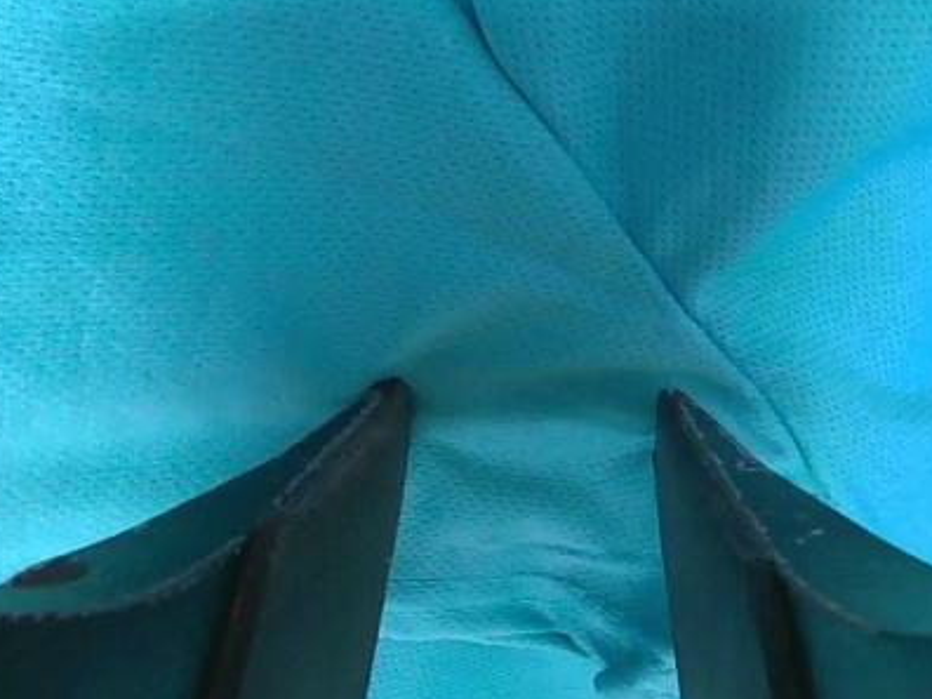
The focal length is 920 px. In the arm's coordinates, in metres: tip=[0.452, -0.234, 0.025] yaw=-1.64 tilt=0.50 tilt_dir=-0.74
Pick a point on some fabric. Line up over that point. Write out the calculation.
Fabric: at (549, 74)
Spot straight below the gripper: (519, 392)
Offset right in the image ≈ 0.004 m
Offset up in the image ≈ 0.053 m
Image right, in the arm's axes = (cos(yaw), sin(yaw)) = (cos(-1.64), sin(-1.64)) = (-0.069, -0.998)
Image up, in the arm's axes = (-sin(yaw), cos(yaw)) = (0.998, -0.069)
Move = offset right × image right + offset up × image up = 0.004 × (-0.069, -0.998) + 0.053 × (0.998, -0.069) = (0.053, -0.008) m
Goal = tip + move = (0.452, -0.234) + (0.053, -0.008) = (0.505, -0.242) m
Distance to move = √(0.053² + (-0.008)²) = 0.054 m
Already lined up (within 0.02 m)? 0.054 ≥ 0.02, so no
